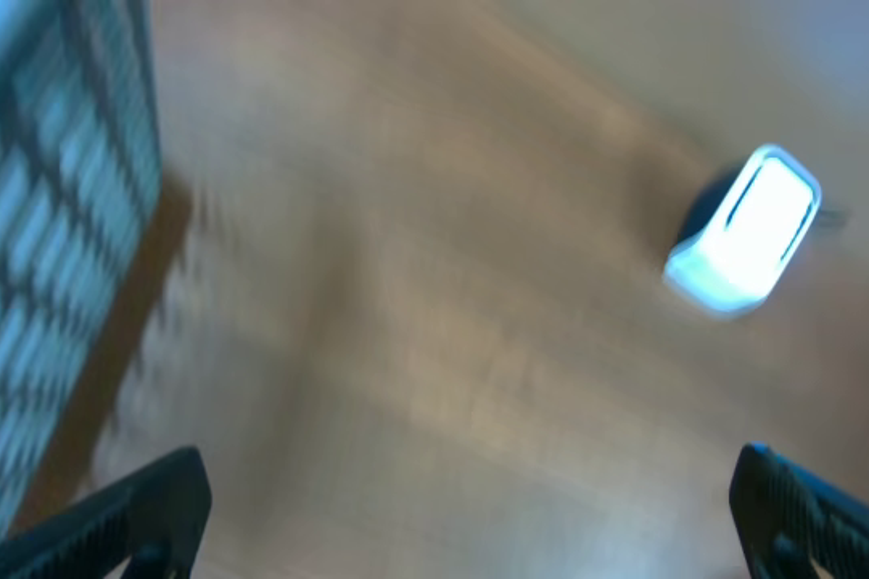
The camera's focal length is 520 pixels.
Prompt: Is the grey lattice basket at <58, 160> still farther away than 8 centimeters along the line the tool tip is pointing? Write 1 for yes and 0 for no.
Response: 1

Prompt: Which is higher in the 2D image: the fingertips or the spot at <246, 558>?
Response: In the 2D image, the fingertips appear higher than the spot at <246, 558>.

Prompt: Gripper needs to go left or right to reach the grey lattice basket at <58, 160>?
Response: Easy: left.

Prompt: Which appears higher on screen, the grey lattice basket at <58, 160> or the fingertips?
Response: The grey lattice basket at <58, 160> is higher in the picture.

